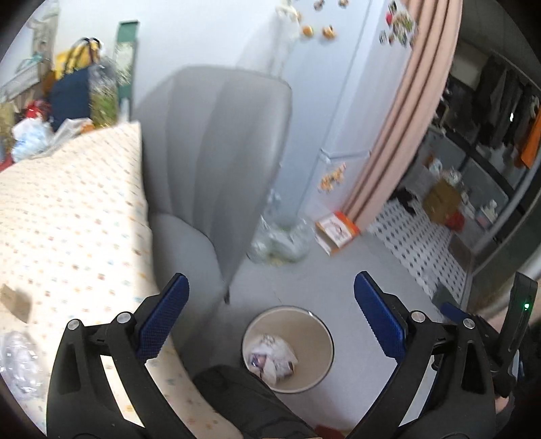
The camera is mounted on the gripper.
Find the distance between the surface at (257, 390) and the camera.
1) 0.618 m 2) 0.933 m 3) 0.271 m 4) 0.409 m
3) 0.271 m
How far back from the lens is the round beige trash bin at (321, 341)?
1) 0.240 m 2) 0.491 m
2) 0.491 m
Which one is farther, camera-wise: the surface at (318, 44) or the surface at (352, 194)?
1) the surface at (352, 194) 2) the surface at (318, 44)
1) the surface at (352, 194)
Estimate depth: the surface at (251, 135).
1) 0.204 m 2) 0.394 m
2) 0.394 m
Work out which of the surface at (437, 160) and the surface at (287, 274) is closer to the camera.
1) the surface at (287, 274) 2) the surface at (437, 160)
1) the surface at (287, 274)
